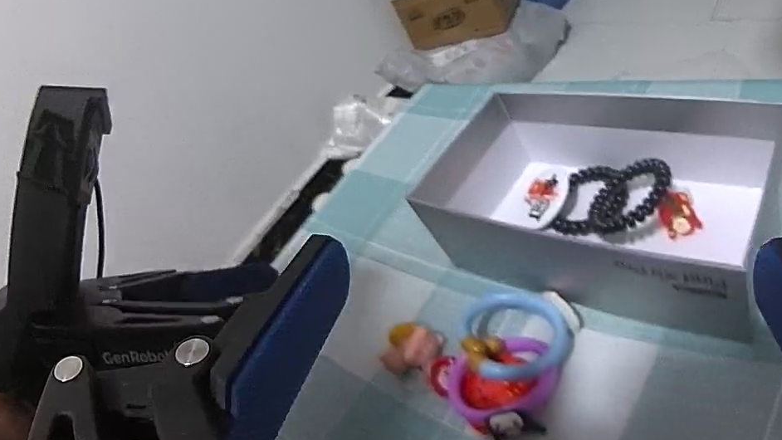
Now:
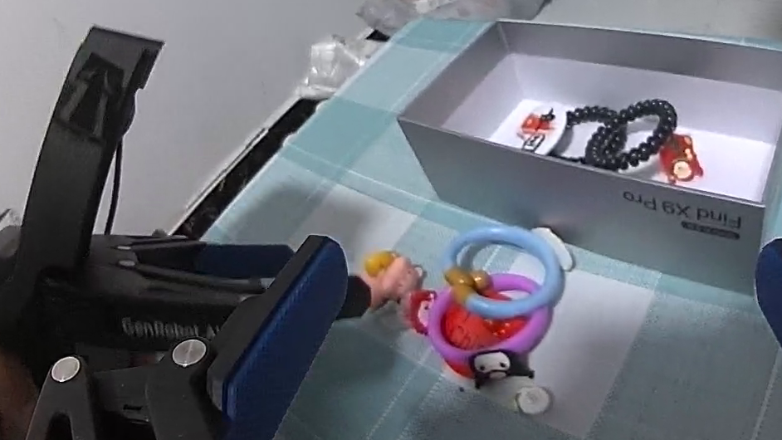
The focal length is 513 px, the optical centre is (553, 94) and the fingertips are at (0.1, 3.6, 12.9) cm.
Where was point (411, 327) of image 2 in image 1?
[433, 391]
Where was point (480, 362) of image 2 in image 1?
[495, 422]
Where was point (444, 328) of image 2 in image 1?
[464, 390]
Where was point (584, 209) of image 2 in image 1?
[587, 273]
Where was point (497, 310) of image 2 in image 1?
[510, 371]
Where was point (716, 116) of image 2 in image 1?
[711, 168]
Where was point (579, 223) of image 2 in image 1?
[584, 286]
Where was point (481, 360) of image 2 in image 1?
[497, 420]
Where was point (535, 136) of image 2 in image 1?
[540, 202]
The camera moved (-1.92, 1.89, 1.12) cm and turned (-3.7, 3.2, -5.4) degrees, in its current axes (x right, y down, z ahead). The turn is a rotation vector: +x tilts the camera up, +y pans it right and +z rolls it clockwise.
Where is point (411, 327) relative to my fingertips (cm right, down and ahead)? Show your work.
Match in image 1: (433, 391)
Lens distortion: too large to triangulate
Estimated depth ≈ 22.4 cm
Right of the camera ≈ -6.9 cm
Down from the camera ≈ 11.3 cm
Offset = (right, down, depth) - fingertips = (-6.9, 11.3, 22.4) - (0.1, 3.6, 12.9) = (-7.0, 7.7, 9.5) cm
Between the fingers? no
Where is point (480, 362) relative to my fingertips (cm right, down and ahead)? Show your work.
Match in image 1: (495, 422)
Lens distortion: too large to triangulate
Estimated depth ≈ 18.4 cm
Right of the camera ≈ -2.9 cm
Down from the camera ≈ 10.7 cm
Offset = (right, down, depth) - fingertips = (-2.9, 10.7, 18.4) - (0.1, 3.6, 12.9) = (-3.0, 7.1, 5.5) cm
Between the fingers? no
